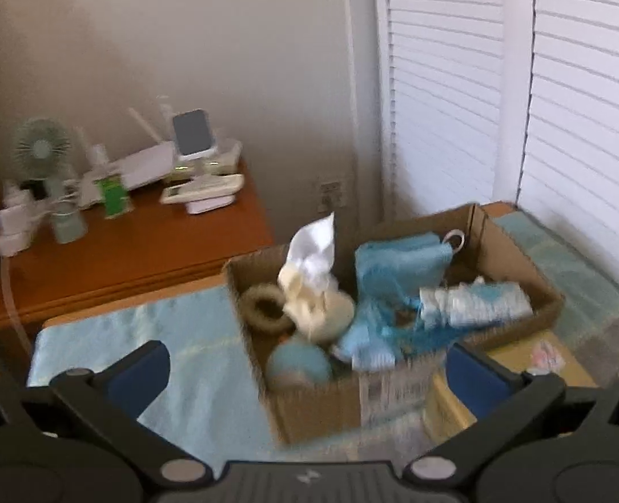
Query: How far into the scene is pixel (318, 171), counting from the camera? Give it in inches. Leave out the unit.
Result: 39.6
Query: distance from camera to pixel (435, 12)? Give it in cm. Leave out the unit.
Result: 60.6
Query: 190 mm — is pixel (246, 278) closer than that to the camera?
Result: No
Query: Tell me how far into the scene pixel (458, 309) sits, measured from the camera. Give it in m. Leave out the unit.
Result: 0.274
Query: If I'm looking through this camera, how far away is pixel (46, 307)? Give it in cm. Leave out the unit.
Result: 51.1
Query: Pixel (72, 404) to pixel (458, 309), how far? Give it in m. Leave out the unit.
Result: 0.250
